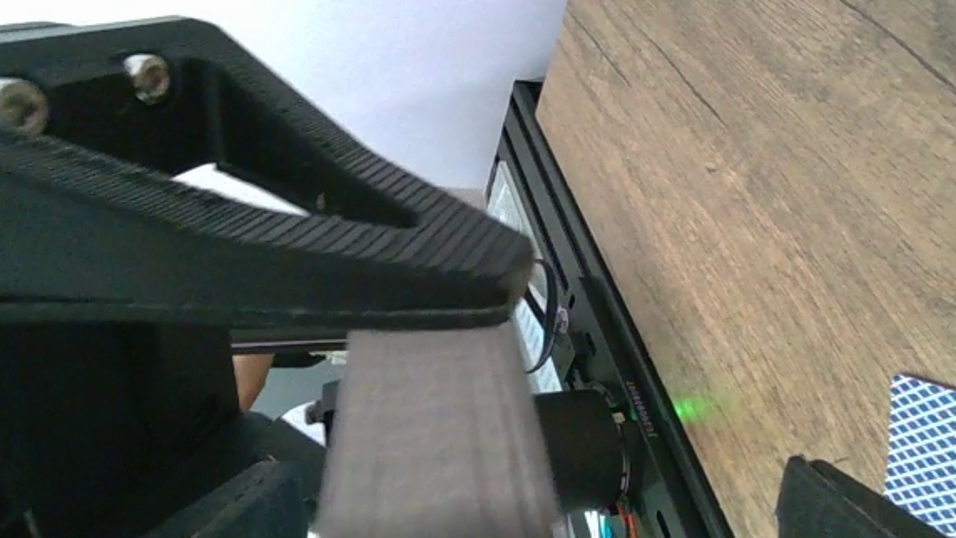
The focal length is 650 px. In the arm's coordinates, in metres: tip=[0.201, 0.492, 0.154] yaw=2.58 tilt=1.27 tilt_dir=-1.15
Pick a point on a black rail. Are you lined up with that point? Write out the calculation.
Black rail: at (645, 420)
Where the gripper would land if lowered vertically: right of the picture
Offset right in the picture ≈ -0.201 m
Offset up in the picture ≈ -0.017 m
Picture right, in the arm's axes = (cos(yaw), sin(yaw)) = (cos(2.58), sin(2.58)) = (-0.846, 0.533)
Picture up, in the arm's axes = (-sin(yaw), cos(yaw)) = (-0.533, -0.846)
Move = offset right × picture right + offset up × picture up = -0.201 × (-0.846, 0.533) + (-0.017) × (-0.533, -0.846) = (0.179, -0.093) m
Goal = tip + move = (0.201, 0.492) + (0.179, -0.093) = (0.380, 0.399) m
Length of the move = √(0.179² + (-0.093)²) = 0.202 m
Lined up (within 0.02 m)? 0.202 ≥ 0.02, so no
